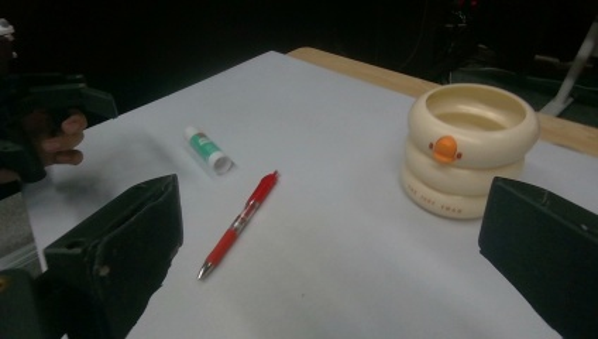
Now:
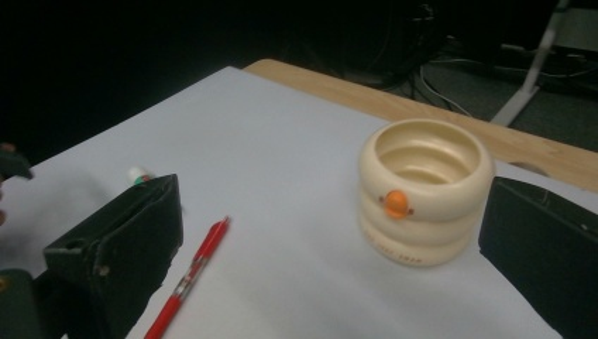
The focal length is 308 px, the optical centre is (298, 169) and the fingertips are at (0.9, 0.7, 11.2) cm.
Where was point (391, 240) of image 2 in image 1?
[433, 191]
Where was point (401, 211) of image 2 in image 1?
[449, 155]
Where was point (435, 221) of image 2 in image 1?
[480, 168]
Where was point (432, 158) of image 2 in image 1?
[476, 122]
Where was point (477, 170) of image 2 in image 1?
[523, 122]
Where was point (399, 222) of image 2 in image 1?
[445, 170]
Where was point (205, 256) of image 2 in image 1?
[257, 201]
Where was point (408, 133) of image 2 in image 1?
[455, 98]
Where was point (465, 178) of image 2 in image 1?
[511, 128]
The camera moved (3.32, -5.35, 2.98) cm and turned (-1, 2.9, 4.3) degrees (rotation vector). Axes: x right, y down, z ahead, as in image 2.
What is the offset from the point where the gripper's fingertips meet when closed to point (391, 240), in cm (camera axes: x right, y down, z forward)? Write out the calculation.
Same point in image 1: (433, 191)
Lens distortion: small
Without the rotation = (433, 191) rotated by (1, -2.9, -4.3) degrees = (416, 176)
Parallax in y = 176 - 240 = -64 px
Pixels from centre = 176 - 169 = 7 px
Depth = (focal length * move down - pixels from centre * move ahead) / parallax = (308 * (-5.35) - 7 * 2.98) / (-64) = (-1647.8 - 20.86) / (-64) = -1668.66 / (-64) = 26.1 cm
Right of the camera = (x - centre x) * depth / focal length = (391 - 298) * 26.1 / 308 = 7.9 cm
Down from the camera = (y - centre y) * depth / focal length = (240 - 169) * 26.1 / 308 = 6.0 cm
From the fingertips = (right, down, depth) - fingertips = (7.9, 6.0, 26.1) - (0.9, 0.7, 11.2) = (7.0, 5.3, 14.9) cm
If I closed now, would that point be between the fingertips? no
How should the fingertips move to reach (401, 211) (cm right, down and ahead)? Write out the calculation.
Same point in image 1: (449, 155)
Lens distortion: small
Without the rotation = (449, 155) rotated by (1, -2.9, -4.3) degrees = (429, 140)
Parallax in y = 140 - 211 = -71 px
Pixels from centre = 140 - 169 = -29 px
Depth = (focal length * move down - pixels from centre * move ahead) / parallax = (308 * (-5.35) - (-29) * 2.98) / (-71) = (-1647.8 - (-86.42)) / (-71) = -1561.38 / (-71) = 22.0 cm
Right of the camera = (x - centre x) * depth / focal length = (401 - 298) * 22.0 / 308 = 7.4 cm
Down from the camera = (y - centre y) * depth / focal length = (211 - 169) * 22.0 / 308 = 3.0 cm
From the fingertips = (right, down, depth) - fingertips = (7.4, 3.0, 22.0) - (0.9, 0.7, 11.2) = (6.5, 2.3, 10.8) cm
If I closed now, would that point be between the fingertips? no
